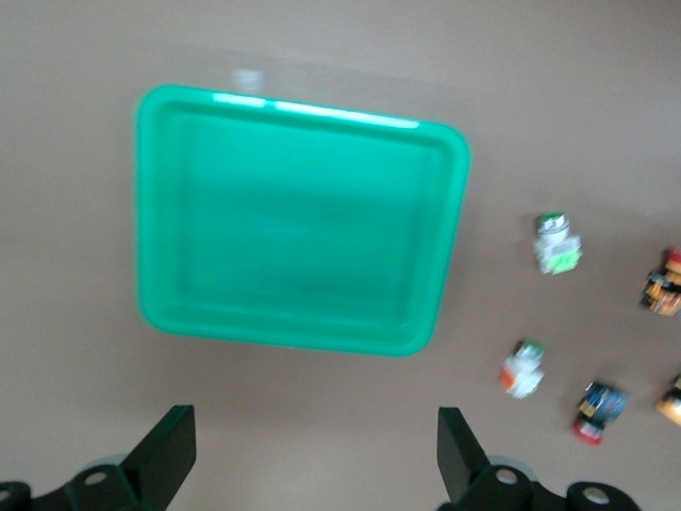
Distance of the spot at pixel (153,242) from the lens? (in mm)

The spot at pixel (153,242) has a depth from the camera of 430mm.

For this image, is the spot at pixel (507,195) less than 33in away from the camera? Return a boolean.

true

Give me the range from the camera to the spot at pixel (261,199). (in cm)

The spot at pixel (261,199) sits 45.2cm from the camera.

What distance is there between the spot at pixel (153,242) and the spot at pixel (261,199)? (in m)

The estimated distance from the spot at pixel (261,199) to the spot at pixel (153,242) is 0.120m.

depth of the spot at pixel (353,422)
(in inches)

The spot at pixel (353,422) appears at a camera distance of 22.0in.

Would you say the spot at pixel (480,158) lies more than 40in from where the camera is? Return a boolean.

false

